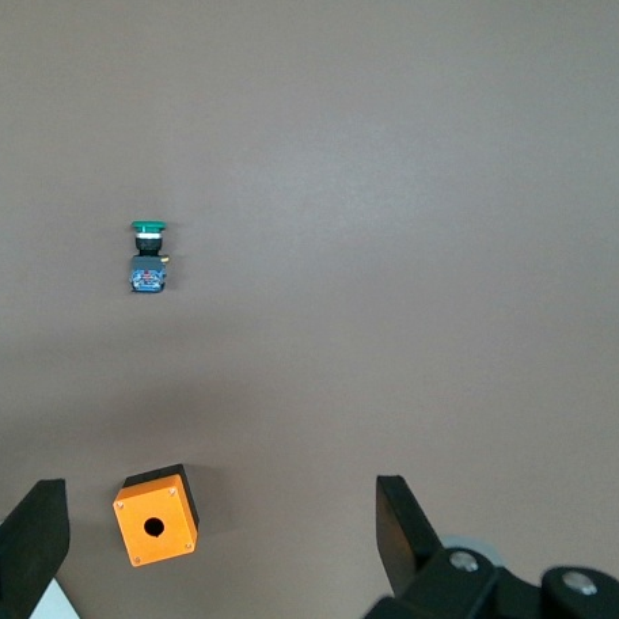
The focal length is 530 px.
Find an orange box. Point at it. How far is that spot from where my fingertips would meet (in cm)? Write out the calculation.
Where the fingertips would meet: pixel (222, 486), depth ≈ 16.4 cm
Orange box: pixel (155, 511), depth ≈ 57.0 cm
Forward = object depth - fingertip depth = 57.0 - 16.4 = 40.6 cm
Right of the fingertips ≈ -10.0 cm
Down from the fingertips ≈ 17.5 cm
Total distance = √(forward² + right² + down²) = √(40.6² + (-10.0)² + 17.5²) = 45.3 cm
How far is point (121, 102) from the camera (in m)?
0.59
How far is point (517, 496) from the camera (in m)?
0.64
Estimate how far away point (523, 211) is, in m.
0.61
